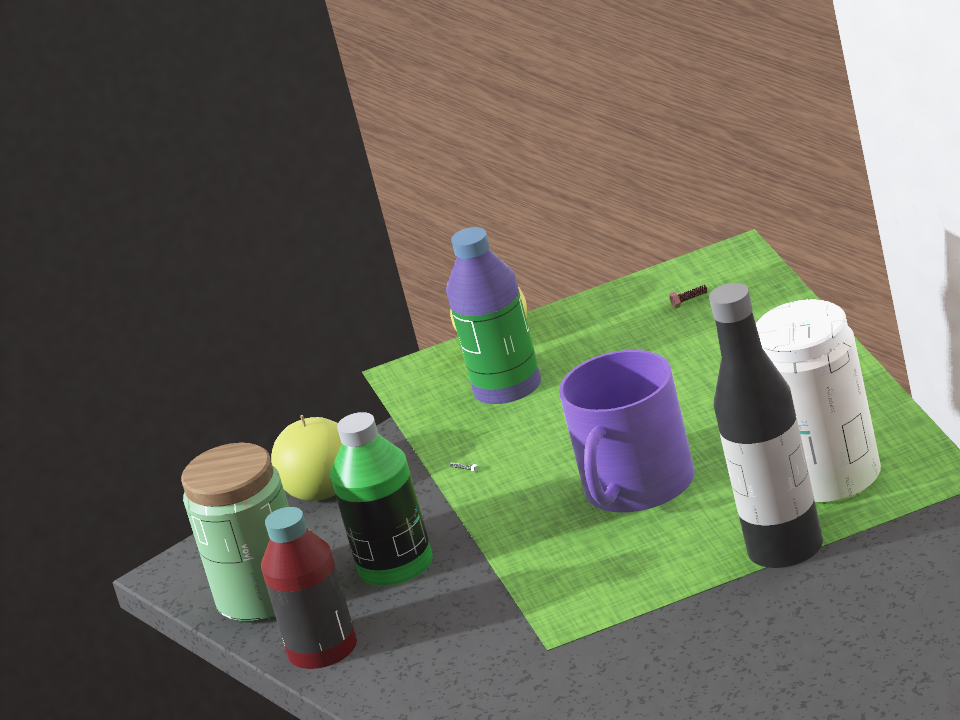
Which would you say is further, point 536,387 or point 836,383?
point 536,387

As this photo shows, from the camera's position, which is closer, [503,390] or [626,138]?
[503,390]

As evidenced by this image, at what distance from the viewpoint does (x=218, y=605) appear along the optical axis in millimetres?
3210

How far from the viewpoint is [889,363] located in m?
4.679

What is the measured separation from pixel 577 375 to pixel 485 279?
16.2 cm

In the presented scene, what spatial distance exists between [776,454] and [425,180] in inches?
92.05

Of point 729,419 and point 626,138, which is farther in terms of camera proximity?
point 626,138

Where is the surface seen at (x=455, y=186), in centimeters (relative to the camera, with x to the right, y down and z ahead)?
(-3.2, -23.0, 531.3)

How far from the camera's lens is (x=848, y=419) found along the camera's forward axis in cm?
312.4

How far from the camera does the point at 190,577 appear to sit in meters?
3.283

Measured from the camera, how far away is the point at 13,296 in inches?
141.48

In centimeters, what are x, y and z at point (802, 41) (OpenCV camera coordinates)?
(43.9, -43.3, 545.1)

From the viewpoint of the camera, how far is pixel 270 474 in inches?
124.43

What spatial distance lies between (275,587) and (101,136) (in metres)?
0.657

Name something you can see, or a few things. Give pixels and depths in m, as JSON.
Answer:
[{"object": "jar", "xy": [824, 395], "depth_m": 3.106}, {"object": "bolt", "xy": [686, 295], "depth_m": 3.480}]

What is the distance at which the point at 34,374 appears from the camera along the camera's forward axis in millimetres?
3631

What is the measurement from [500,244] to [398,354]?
1277 mm

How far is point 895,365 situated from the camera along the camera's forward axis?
4.672m
